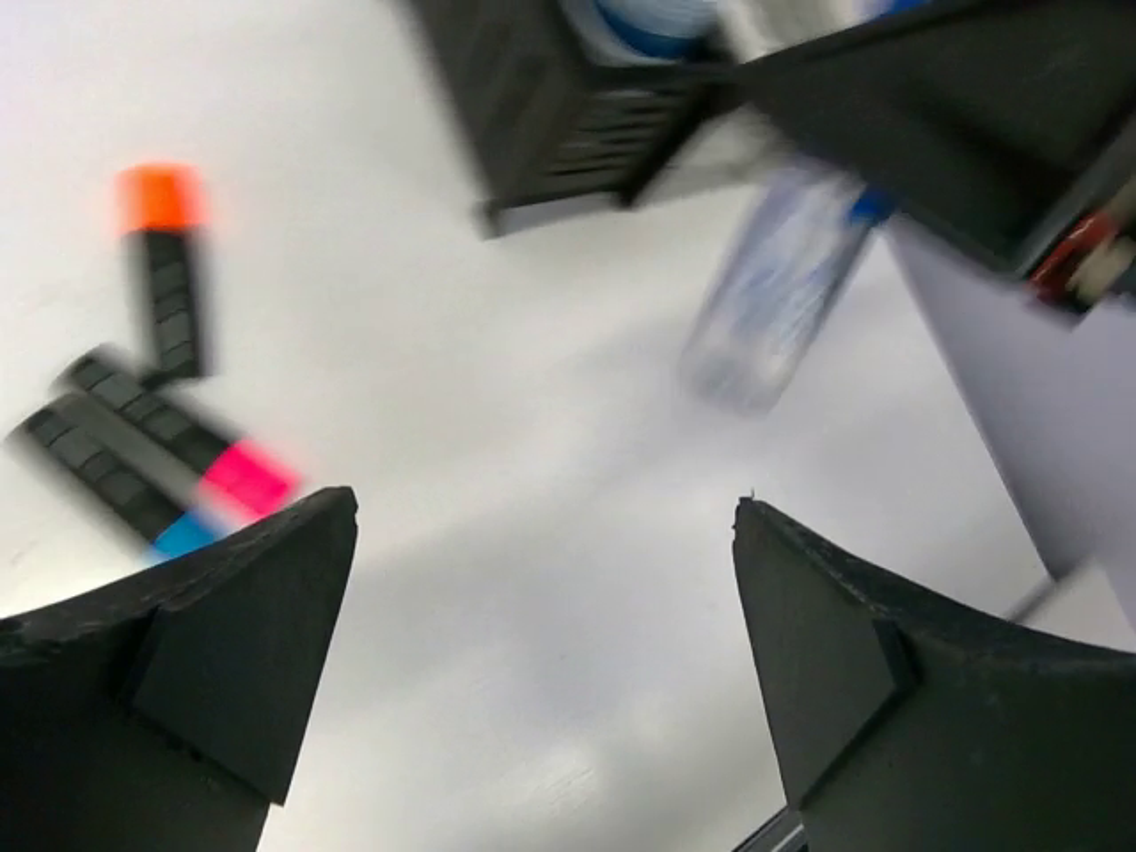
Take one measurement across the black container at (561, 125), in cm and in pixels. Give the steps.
True size ~ 15.0 cm
Edges: (459, 115), (732, 60)
Size in pixels = sqrt((732 - 459)**2 + (115 - 60)**2) = 278 px
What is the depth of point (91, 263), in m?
0.316
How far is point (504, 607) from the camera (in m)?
0.353
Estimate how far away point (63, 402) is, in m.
0.290
